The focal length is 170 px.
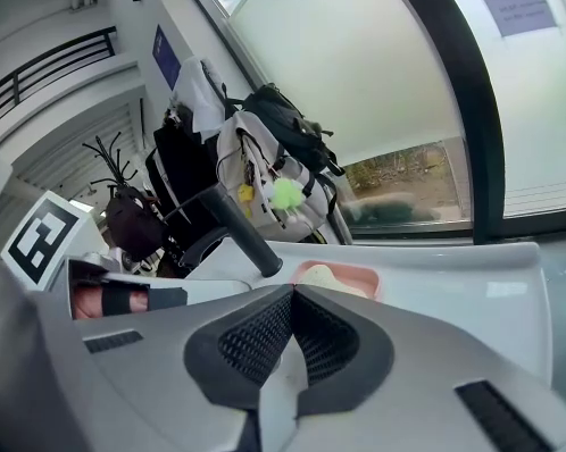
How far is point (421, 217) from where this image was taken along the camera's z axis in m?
0.956

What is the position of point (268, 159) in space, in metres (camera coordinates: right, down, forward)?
(-0.047, -0.207, 0.510)

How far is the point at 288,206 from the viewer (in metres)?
0.490

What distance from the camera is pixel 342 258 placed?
22.1 centimetres

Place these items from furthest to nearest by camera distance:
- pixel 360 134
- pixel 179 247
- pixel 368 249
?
1. pixel 179 247
2. pixel 360 134
3. pixel 368 249

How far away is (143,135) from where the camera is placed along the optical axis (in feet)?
7.259

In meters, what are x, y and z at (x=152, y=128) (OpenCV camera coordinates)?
(-1.702, -1.184, 1.718)

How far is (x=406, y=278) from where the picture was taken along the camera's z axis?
0.499 feet

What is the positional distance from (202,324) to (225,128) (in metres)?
0.695

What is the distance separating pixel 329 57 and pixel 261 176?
706mm

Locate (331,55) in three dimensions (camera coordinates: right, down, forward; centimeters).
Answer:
(21.5, -79.7, 55.4)

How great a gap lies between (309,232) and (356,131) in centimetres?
61.7

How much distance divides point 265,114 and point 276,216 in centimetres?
36.3

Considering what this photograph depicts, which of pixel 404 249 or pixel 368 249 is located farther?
pixel 368 249

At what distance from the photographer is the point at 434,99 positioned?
433 millimetres

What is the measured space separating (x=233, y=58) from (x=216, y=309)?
129.7cm

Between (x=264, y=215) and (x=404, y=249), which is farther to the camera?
(x=264, y=215)

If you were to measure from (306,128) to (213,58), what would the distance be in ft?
2.633

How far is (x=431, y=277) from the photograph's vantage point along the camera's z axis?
13.4cm

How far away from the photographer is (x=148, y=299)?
87 mm

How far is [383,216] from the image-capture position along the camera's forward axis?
115.0 centimetres

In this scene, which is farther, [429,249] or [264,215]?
[264,215]

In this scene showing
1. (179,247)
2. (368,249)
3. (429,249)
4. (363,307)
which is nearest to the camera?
(363,307)
